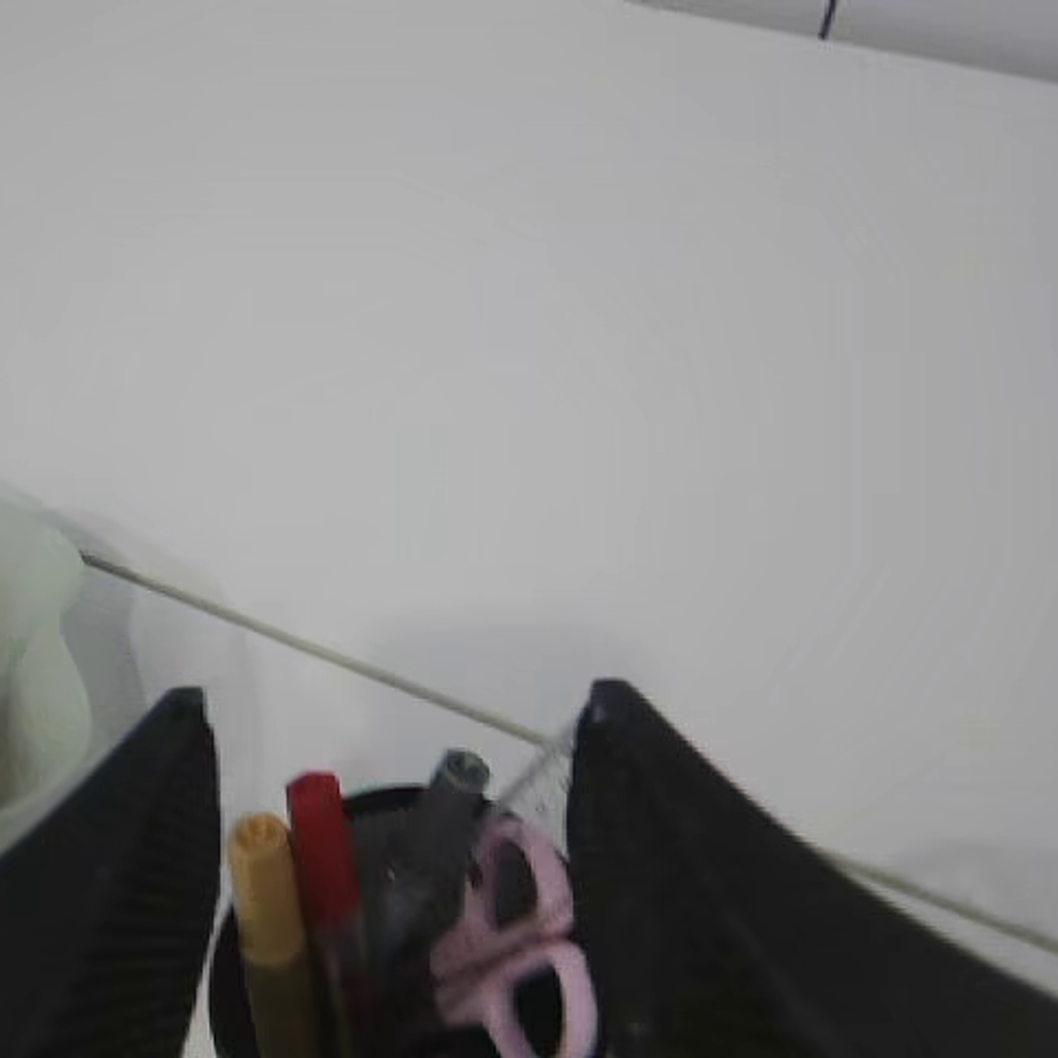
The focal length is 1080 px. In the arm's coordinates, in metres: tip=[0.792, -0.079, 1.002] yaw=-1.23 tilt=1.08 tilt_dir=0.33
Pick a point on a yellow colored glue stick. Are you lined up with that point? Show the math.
Yellow colored glue stick: pixel (267, 900)
Where the gripper would land if it went straight down: (377, 991)
Offset right in the picture ≈ -0.022 m
Offset up in the picture ≈ 0.012 m
Picture right, in the arm's axes = (cos(yaw), sin(yaw)) = (cos(-1.23), sin(-1.23)) = (0.334, -0.942)
Picture up, in the arm's axes = (-sin(yaw), cos(yaw)) = (0.942, 0.334)
Move = offset right × picture right + offset up × picture up = -0.022 × (0.334, -0.942) + 0.012 × (0.942, 0.334) = (0.004, 0.025) m
New position = tip + move = (0.792, -0.079) + (0.004, 0.025) = (0.796, -0.054) m
Length of the move = √(0.004² + 0.025²) = 0.025 m
Lined up (within 0.02 m)? 0.025 ≥ 0.02, so no
